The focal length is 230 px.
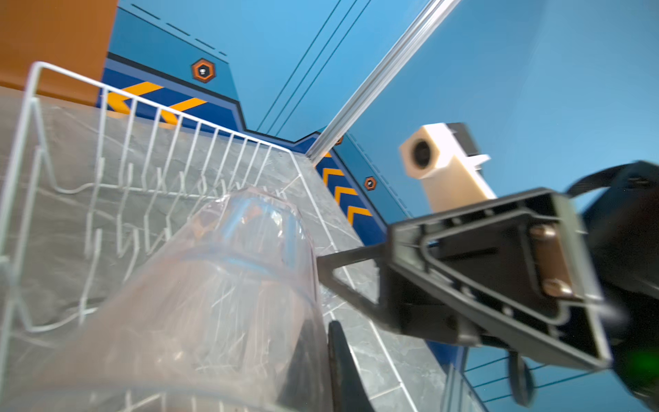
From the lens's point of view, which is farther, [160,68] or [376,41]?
[376,41]

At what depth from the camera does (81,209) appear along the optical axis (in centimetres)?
26.3

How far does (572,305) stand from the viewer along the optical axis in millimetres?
91

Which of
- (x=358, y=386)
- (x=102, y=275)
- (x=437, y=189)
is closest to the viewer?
(x=358, y=386)

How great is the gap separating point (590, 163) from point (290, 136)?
72.2 centimetres

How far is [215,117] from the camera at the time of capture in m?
0.525

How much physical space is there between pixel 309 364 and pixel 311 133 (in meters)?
0.764

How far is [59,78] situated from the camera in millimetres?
324

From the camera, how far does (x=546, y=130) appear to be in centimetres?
53.6

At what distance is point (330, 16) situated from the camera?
492 millimetres

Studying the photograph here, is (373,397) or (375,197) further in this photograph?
(375,197)

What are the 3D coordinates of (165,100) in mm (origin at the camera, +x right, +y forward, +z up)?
(-317, 434, 191)

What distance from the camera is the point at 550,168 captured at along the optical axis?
536mm

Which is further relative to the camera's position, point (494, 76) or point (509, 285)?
point (494, 76)

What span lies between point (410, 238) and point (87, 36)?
0.487 metres

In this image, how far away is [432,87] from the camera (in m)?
0.654

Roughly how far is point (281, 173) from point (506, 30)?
63.7 centimetres

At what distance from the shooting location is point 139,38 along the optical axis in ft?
1.116

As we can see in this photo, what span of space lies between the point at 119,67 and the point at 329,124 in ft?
1.838

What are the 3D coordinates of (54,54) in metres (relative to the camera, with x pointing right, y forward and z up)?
(-0.380, 0.302, 0.196)

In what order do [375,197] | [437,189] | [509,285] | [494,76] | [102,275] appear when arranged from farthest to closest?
[375,197]
[494,76]
[102,275]
[437,189]
[509,285]

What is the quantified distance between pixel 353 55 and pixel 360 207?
1.380 ft

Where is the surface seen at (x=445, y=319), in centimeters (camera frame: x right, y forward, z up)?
(7.2, 14.8, -6.6)
